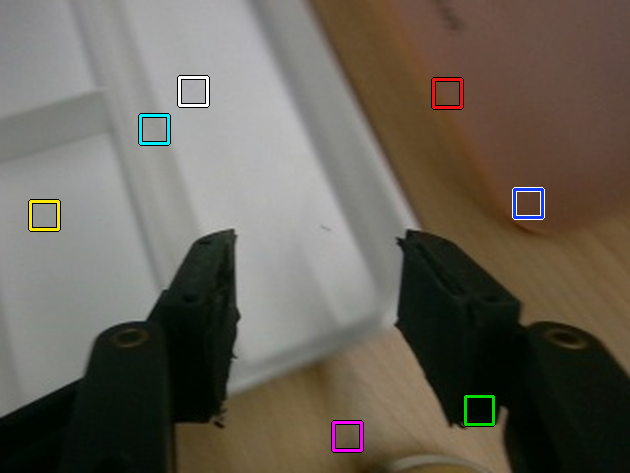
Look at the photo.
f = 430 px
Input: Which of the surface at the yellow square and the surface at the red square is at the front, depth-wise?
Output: The surface at the yellow square is closer.
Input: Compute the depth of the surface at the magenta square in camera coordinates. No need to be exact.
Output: 0.15 m or so.
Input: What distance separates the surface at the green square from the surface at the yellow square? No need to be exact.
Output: 0.16 m
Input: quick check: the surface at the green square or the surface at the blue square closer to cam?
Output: Going with the surface at the green square.
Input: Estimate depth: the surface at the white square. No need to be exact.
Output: 0.18 m, roughly.
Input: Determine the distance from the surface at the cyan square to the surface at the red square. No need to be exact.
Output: ~0.12 m
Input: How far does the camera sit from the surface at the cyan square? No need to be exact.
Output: 0.17 m from the camera.
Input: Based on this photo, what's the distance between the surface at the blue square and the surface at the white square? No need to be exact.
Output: Estimated: 0.14 m.
